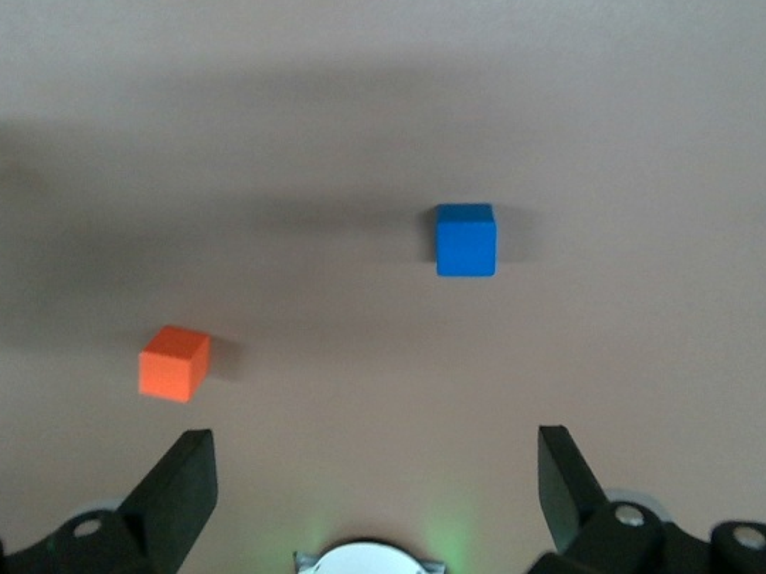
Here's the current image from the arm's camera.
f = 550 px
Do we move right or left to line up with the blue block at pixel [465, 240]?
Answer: right
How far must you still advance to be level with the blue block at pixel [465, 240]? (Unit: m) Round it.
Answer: 0.30 meters
